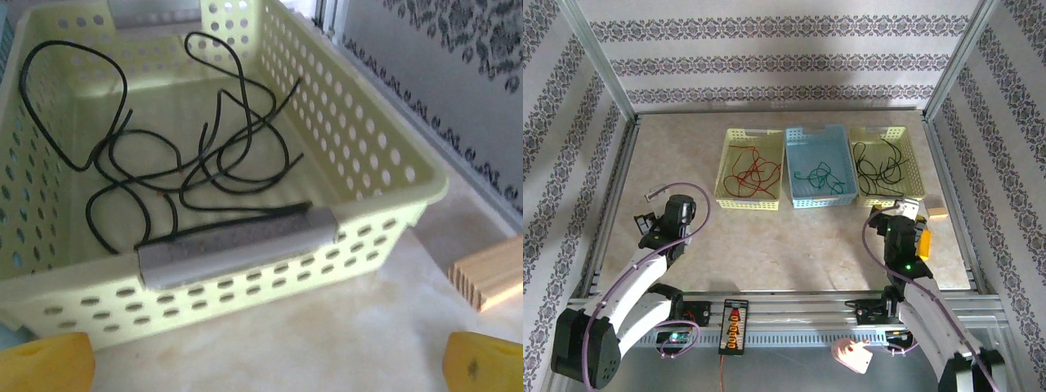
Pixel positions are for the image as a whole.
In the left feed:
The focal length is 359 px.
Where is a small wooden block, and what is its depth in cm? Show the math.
Position in the image: (502, 271)
Opposite edges: (489, 247), (514, 296)
Apparent span = √((514 − 489)² + (296 − 247)²) = 55 px
Physical span ≈ 3.3 cm
Depth = focal length × physical span ÷ apparent span = 359 × 3.3 ÷ 55 = 21.5 cm
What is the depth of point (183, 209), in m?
0.257
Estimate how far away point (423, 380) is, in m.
0.186
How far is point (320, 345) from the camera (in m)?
0.198
